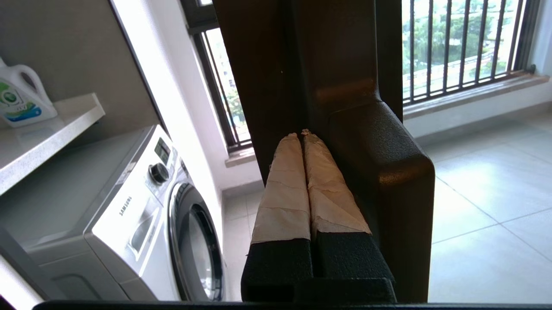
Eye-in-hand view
Please verify whether the lens is less than 1 m from the surface at (482,100). -> no
Estimate the real-world distance between the surface at (523,168) and the surface at (482,100). -> about 0.56 m
How far does the surface at (460,159) lie from the point of view of this shot? -> about 1.82 m
Distance of the surface at (32,22) from the lens? -> about 0.88 m
Which is closer to the camera if you compare the surface at (36,67) and the surface at (523,168)? -> the surface at (36,67)
Figure out whether the surface at (101,195) or the surface at (493,184) is nearer the camera. -> the surface at (101,195)
